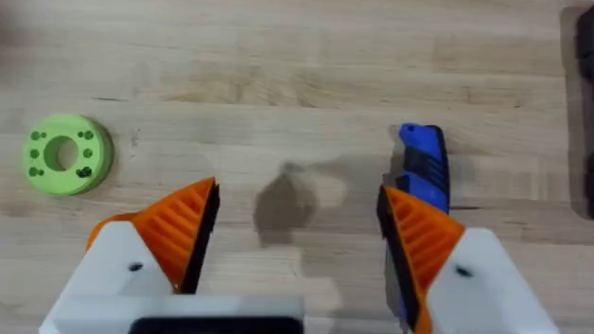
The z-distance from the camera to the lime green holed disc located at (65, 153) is 386 mm.
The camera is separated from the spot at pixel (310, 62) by 393 mm.
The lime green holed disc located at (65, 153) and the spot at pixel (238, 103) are 200 mm apart.
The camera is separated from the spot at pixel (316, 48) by 394 mm.
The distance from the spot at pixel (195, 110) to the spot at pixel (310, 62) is 142 mm.
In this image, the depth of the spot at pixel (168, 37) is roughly 396 mm.
